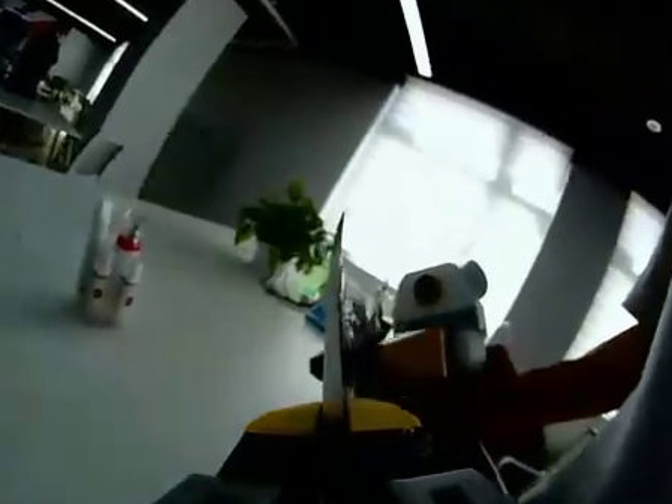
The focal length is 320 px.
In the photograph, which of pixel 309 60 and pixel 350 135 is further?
pixel 309 60

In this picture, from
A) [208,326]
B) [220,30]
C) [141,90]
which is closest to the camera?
[208,326]

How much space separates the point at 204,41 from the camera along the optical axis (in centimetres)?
234.5

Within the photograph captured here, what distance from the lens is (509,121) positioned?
2362mm

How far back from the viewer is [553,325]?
2052mm

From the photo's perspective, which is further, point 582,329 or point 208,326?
point 582,329

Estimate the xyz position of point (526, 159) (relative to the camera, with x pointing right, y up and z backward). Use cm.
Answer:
(162.6, 79.4, -228.7)

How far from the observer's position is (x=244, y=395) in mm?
448

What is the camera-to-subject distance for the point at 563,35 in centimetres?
144.2

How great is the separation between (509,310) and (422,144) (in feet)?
5.159

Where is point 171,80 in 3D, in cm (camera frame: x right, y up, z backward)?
(-151.9, 159.1, -233.6)

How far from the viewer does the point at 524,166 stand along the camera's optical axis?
2288mm

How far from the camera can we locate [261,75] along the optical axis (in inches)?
125.55

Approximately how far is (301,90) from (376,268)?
6.523ft

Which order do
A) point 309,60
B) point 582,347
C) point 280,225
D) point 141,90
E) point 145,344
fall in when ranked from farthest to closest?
point 309,60
point 141,90
point 582,347
point 280,225
point 145,344

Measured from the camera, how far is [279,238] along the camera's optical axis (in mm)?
1167

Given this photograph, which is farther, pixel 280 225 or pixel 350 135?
pixel 350 135

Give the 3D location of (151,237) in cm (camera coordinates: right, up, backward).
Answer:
(-56.3, 4.6, -85.7)

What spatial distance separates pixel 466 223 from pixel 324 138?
1.496 m

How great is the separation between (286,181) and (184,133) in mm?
1643

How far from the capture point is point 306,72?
302.5cm

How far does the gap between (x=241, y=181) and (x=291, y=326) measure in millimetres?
2492

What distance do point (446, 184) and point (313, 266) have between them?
66.38 inches
